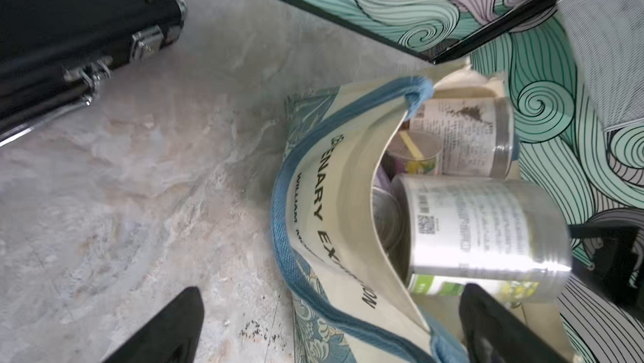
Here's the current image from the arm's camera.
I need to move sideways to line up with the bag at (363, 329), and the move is 2.2 cm to the right.
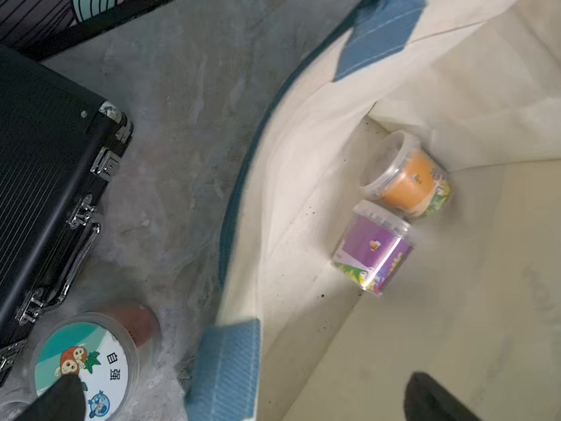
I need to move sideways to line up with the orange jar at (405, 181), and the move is 14.8 cm to the right.
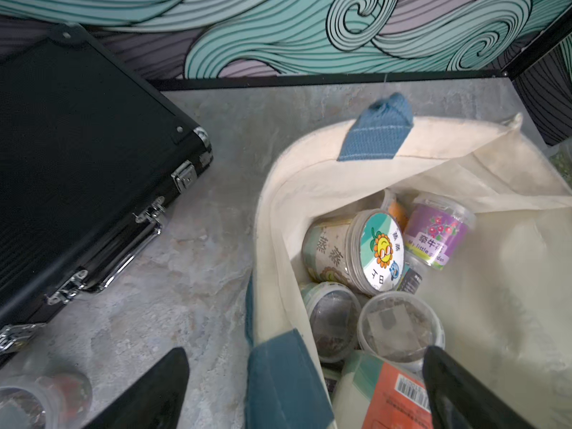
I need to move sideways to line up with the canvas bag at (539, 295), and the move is 21.2 cm to the right.
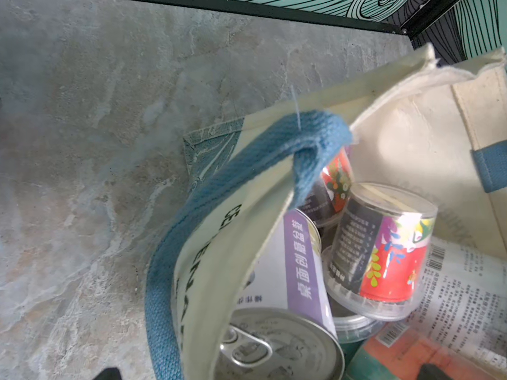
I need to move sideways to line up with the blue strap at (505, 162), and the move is 20.5 cm to the right.
